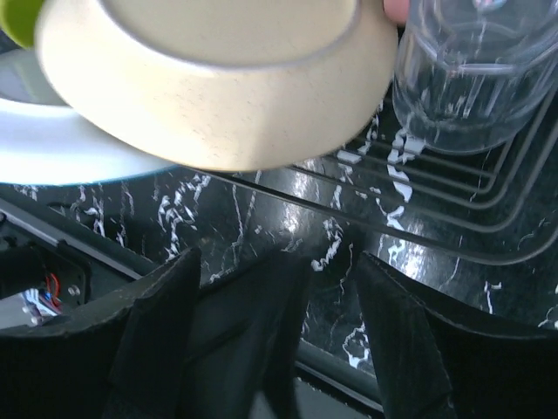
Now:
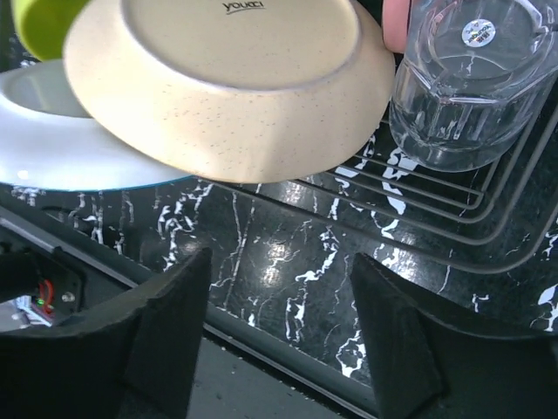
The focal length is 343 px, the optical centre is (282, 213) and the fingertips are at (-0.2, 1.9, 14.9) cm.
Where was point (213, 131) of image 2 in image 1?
[195, 115]
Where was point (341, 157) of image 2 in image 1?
[339, 140]
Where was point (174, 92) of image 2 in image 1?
[153, 73]
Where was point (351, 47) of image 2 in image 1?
[348, 18]
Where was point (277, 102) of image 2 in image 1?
[267, 81]
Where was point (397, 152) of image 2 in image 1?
[402, 133]
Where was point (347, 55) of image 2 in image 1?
[344, 27]
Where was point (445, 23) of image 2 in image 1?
out of view
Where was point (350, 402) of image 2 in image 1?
[357, 392]
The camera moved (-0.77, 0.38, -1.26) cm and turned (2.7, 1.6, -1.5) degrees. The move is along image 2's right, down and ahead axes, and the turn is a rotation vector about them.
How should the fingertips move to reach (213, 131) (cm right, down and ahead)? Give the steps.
Same point in image 1: (195, 115)
Lens distortion: small
Without the rotation = (195, 115) rotated by (-2.7, -1.6, 1.5) degrees = (188, 129)
Parallax in x = 188 - 213 = -25 px
Pixels from centre = 188 - 282 = -94 px
Depth = (focal length * move right - pixels from centre * move ahead) / parallax = (343 * (-0.77) - (-94) * (-1.26)) / (-25) = (-264.11 - 118.44) / (-25) = -382.55 / (-25) = 15.3 cm
Right of the camera = (x - centre x) * depth / focal length = (213 - 282) * 15.3 / 343 = -3.1 cm
Down from the camera = (y - centre y) * depth / focal length = (131 - 213) * 15.3 / 343 = -3.7 cm
From the fingertips = (right, down, depth) - fingertips = (-3.1, -3.7, 15.3) - (-0.2, 1.9, 14.9) = (-2.9, -5.6, 0.4) cm
Between the fingers? no
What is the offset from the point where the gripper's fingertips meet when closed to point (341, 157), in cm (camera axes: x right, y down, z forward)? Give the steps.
Same point in image 1: (339, 140)
Lens distortion: small
Without the rotation = (339, 140) rotated by (-2.7, -1.6, 1.5) degrees = (330, 158)
Parallax in x = 330 - 341 = -11 px
Pixels from centre = 330 - 282 = 48 px
Depth = (focal length * move right - pixels from centre * move ahead) / parallax = (343 * (-0.77) - 48 * (-1.26)) / (-11) = (-264.11 - (-60.48)) / (-11) = -203.63 / (-11) = 18.5 cm
Right of the camera = (x - centre x) * depth / focal length = (341 - 282) * 18.5 / 343 = 3.2 cm
Down from the camera = (y - centre y) * depth / focal length = (157 - 213) * 18.5 / 343 = -3.0 cm
From the fingertips = (right, down, depth) - fingertips = (3.2, -3.0, 18.5) - (-0.2, 1.9, 14.9) = (3.4, -4.9, 3.6) cm
Between the fingers? no
